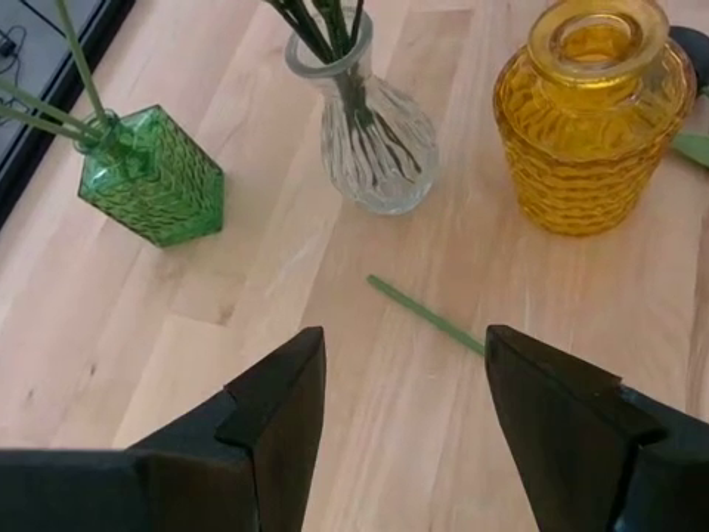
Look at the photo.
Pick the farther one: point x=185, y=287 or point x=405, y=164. Point x=185, y=287
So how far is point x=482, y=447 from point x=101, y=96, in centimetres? About 42.4 cm
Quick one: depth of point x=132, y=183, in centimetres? About 26.6 cm
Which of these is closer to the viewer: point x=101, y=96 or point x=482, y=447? Point x=482, y=447
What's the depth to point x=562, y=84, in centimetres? About 17.0 cm
